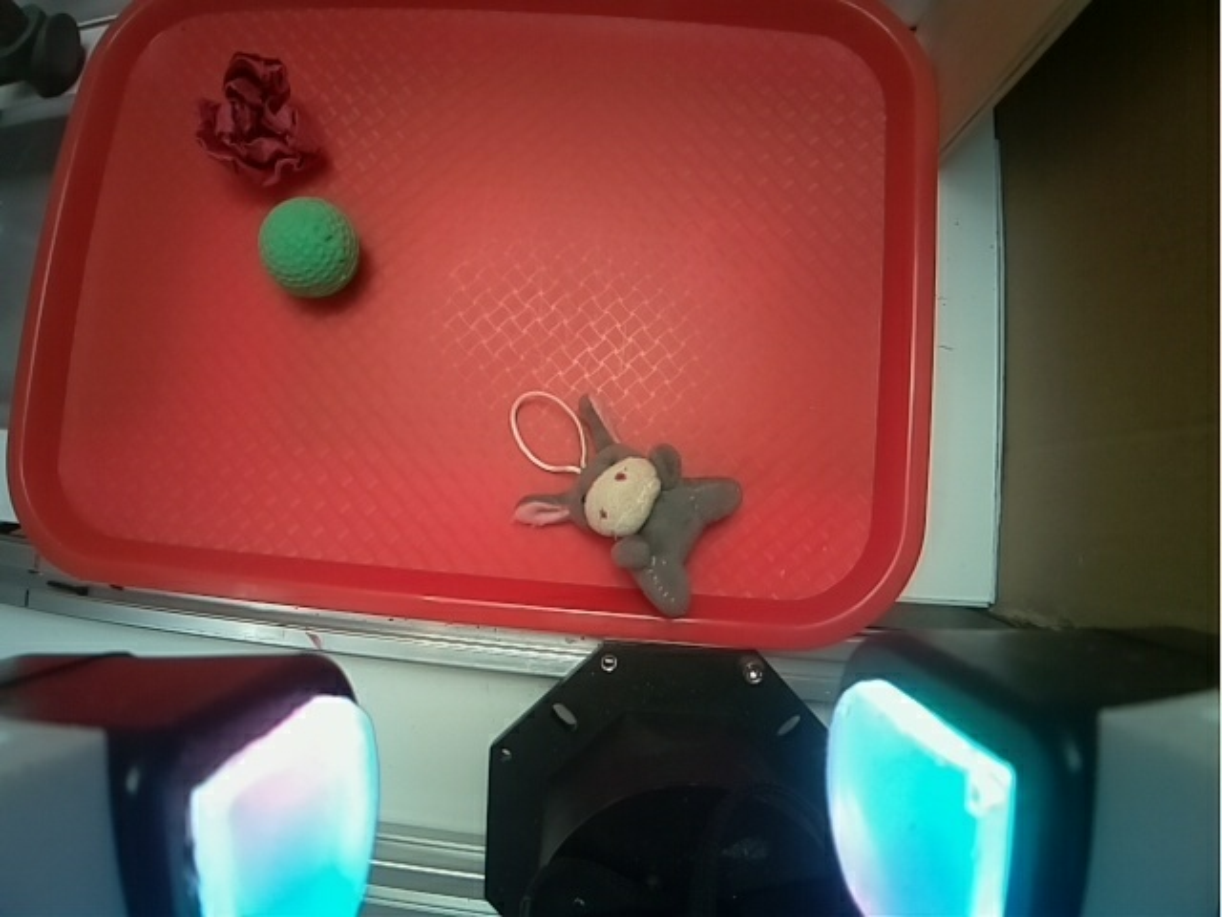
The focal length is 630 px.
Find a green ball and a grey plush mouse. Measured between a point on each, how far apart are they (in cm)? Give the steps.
Green ball: at (308, 249), depth ≈ 25.0 cm
Grey plush mouse: at (634, 499), depth ≈ 24.1 cm
Difference in the image plane ≈ 16.5 cm
Depth difference = 25.0 - 24.1 = 0.9 cm
Distance = √(difference in the image plane² + depth difference²) = √(16.5² + 0.9²) = 16.5 cm
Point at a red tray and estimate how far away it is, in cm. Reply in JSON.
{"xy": [480, 132], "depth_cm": 28.8}
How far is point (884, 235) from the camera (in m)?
0.281
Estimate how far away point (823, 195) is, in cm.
28.4
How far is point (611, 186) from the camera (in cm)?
28.6
